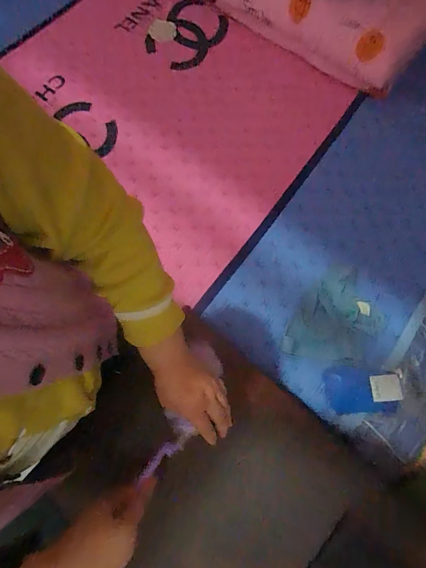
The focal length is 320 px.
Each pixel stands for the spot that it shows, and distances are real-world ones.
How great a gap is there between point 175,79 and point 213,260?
0.71 metres

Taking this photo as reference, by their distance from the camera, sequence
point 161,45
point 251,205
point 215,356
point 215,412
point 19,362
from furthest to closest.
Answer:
point 161,45 → point 251,205 → point 215,356 → point 215,412 → point 19,362

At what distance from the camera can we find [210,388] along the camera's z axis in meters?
0.47

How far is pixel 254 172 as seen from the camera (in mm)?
1007

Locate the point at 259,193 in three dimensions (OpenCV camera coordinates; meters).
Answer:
(0.142, -0.274, 0.980)

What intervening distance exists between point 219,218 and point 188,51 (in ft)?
2.22

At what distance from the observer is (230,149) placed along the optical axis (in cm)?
102.9

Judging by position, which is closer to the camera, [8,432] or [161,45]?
[8,432]

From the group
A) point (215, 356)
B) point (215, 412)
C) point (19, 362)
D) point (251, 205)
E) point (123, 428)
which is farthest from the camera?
point (251, 205)

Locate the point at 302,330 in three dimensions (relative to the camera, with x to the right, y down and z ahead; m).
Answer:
(0.228, 0.117, 0.820)

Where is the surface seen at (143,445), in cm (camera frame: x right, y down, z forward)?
(-14.6, 33.9, 67.8)

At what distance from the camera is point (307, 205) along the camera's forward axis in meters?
0.95

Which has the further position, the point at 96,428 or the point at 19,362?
the point at 96,428

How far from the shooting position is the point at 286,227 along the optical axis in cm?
93.2

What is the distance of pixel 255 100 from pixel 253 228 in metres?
0.51

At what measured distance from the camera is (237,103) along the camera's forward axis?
110.6cm

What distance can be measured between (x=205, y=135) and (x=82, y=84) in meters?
0.49

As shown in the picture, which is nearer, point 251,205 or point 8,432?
point 8,432

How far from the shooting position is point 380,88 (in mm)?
1055

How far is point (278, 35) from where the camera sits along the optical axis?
111.1cm

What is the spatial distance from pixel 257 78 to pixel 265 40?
148 millimetres

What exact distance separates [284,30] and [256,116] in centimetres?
30.9

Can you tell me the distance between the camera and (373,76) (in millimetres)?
1041
